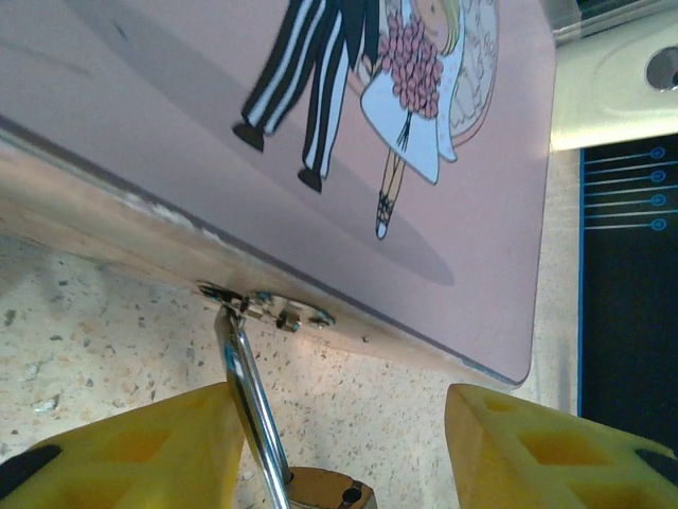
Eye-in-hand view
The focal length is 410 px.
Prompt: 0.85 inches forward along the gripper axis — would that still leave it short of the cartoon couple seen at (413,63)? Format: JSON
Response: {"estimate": true}

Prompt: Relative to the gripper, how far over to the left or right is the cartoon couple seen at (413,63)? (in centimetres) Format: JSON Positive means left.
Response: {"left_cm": -1.7}

